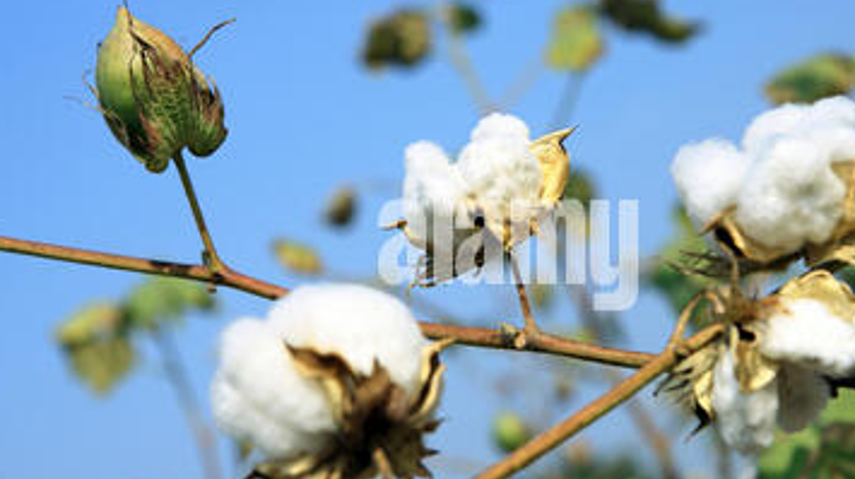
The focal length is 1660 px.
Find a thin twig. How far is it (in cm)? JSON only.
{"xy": [494, 477], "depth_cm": 39.0}
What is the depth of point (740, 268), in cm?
46.1
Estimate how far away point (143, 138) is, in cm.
50.6
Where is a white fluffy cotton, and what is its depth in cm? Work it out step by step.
Location: (273, 371)
Edge pixels: (215, 417), (405, 306)
Size in pixels = √((405 - 215)² + (417 - 306)²) = 220 px
True size ≈ 5.5 cm
Depth = focal length × true size / size in pixels = 1660 × 5.5 / 220 = 41.5 cm
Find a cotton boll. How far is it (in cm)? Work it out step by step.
Location: (352, 328)
Edge pixels: (278, 302), (420, 352)
Size in pixels = √((420 - 278)² + (352 - 302)²) = 151 px
True size ≈ 3.8 cm
Depth = focal length × true size / size in pixels = 1660 × 3.8 / 151 = 41.8 cm
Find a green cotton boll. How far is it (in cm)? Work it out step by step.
Location: (155, 95)
Edge pixels: (111, 30), (196, 155)
Size in pixels = √((196 - 111)² + (155 - 30)²) = 151 px
True size ≈ 4.5 cm
Depth = focal length × true size / size in pixels = 1660 × 4.5 / 151 = 49.5 cm
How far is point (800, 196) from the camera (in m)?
0.44
